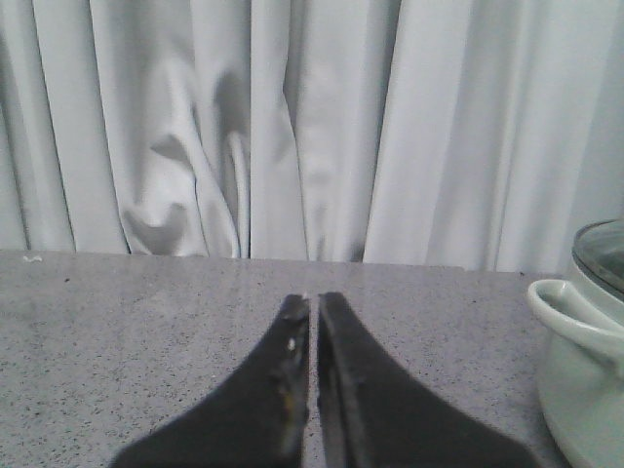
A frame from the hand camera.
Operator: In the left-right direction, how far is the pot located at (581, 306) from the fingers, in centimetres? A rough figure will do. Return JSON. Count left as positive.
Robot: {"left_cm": -16}
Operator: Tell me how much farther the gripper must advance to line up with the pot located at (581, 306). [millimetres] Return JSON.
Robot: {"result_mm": 153}
